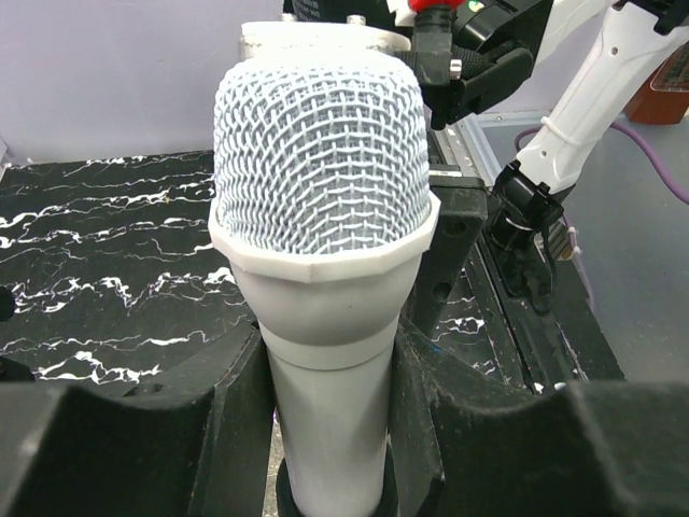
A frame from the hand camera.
Along the optical axis, the surface at (361, 393) lies beyond the surface at (286, 278) by 2.8 cm.
The surface at (150, 367) appears at a camera distance of 51.9 cm.
Of the surface at (518, 35) and the surface at (173, 109), the one nearer the lens is the surface at (518, 35).
In this image, the depth of the surface at (687, 263) is roughly 63.0 cm.
The distance from the camera to the surface at (191, 248) comes out to 61.7 cm.
